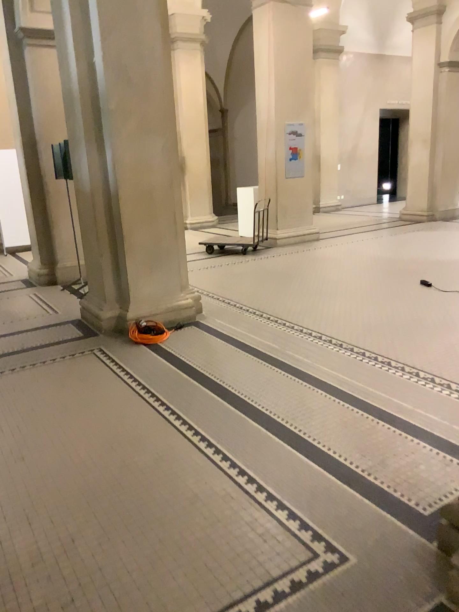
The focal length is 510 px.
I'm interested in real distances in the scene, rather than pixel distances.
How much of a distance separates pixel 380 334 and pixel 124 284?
7.71ft

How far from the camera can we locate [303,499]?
233cm

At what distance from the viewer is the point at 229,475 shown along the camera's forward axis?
2.55 m

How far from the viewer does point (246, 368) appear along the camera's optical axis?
3.92 m

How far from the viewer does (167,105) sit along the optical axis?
4.66 metres

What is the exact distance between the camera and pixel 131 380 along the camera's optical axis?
378 cm

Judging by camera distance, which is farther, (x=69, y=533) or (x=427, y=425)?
(x=427, y=425)

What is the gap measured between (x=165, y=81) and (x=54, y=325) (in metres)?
2.52

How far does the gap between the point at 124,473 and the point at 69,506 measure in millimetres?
322

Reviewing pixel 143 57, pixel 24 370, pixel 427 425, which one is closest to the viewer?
pixel 427 425

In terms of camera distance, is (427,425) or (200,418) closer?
(427,425)

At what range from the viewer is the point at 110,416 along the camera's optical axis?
3.23m

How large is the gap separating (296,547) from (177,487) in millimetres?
683

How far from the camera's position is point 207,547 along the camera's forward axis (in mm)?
2086

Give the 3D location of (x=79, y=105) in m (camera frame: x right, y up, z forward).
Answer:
(-1.30, 1.69, 4.43)

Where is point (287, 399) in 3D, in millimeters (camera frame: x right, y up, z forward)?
(384, -658, 3350)

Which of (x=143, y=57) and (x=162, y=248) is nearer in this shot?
(x=143, y=57)

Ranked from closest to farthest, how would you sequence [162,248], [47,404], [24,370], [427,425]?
1. [427,425]
2. [47,404]
3. [24,370]
4. [162,248]

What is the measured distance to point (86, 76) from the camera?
440 cm

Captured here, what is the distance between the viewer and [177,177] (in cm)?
486

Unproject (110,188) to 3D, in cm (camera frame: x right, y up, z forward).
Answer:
(-107, 100, 459)

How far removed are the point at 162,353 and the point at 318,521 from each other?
7.78 feet

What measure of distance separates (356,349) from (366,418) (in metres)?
1.17
